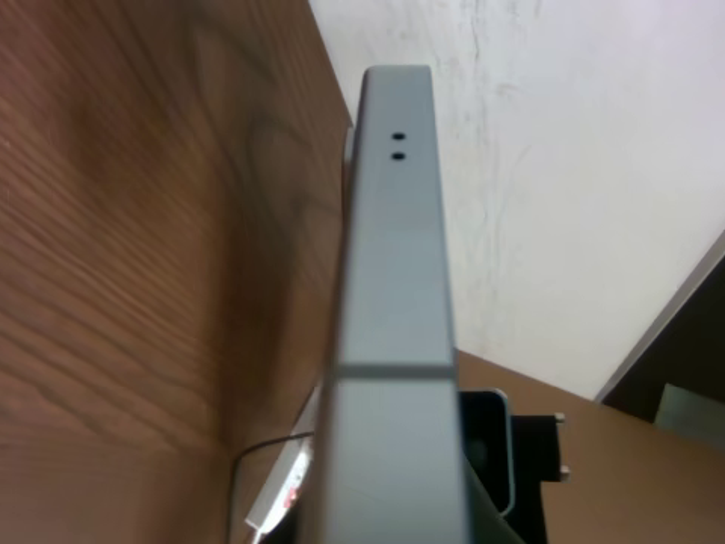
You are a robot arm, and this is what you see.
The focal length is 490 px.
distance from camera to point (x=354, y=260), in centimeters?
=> 8.9 cm.
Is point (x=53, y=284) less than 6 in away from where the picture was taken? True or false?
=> False.
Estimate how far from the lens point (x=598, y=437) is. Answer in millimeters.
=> 926 mm.
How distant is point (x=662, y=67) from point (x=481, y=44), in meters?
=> 0.121 m.
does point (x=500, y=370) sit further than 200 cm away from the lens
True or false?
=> False.
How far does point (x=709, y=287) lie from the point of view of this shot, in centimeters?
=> 49.2 cm.
